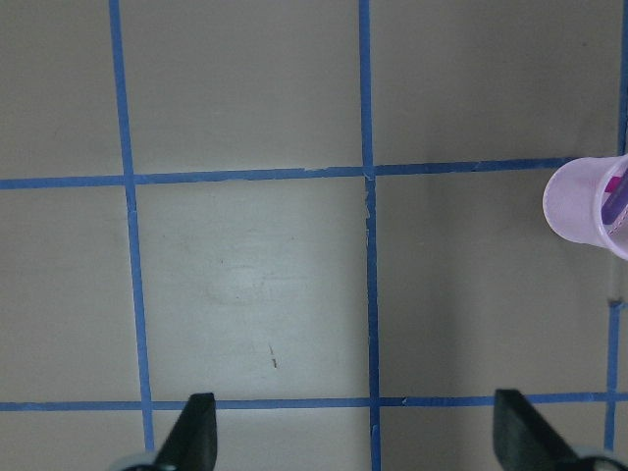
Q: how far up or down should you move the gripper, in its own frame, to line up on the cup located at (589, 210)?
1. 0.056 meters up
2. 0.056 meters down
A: 1
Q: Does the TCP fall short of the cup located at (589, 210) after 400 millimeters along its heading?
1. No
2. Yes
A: 1
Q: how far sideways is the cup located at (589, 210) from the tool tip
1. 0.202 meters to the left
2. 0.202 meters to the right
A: 2
